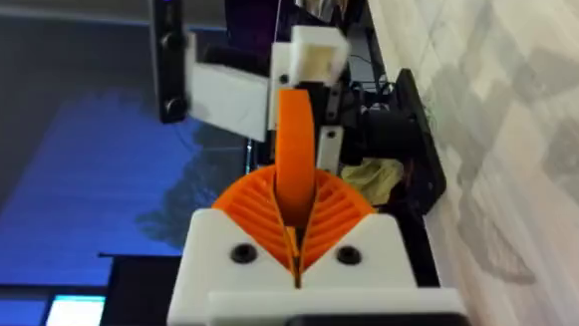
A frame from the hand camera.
Input: Is the spot at pixel x=146, y=157 less than 18 ft out from the lens? (Y/N)
Output: Y
Input: Is the camera more than 4 ft away from the spot at pixel x=383, y=0? (Y/N)
Output: N
Input: Range to the spot at pixel x=30, y=295? Answer in a sentence.
Output: It's roughly 7.9 ft from the lens.
Input: Quick one: the spot at pixel x=158, y=284 nearer the lens than the spot at pixel x=95, y=133? (Y/N)
Output: Y
Input: Guess how far the spot at pixel x=187, y=168 is from the lens. Tell me briefly.
Output: Approximately 9.3 ft.
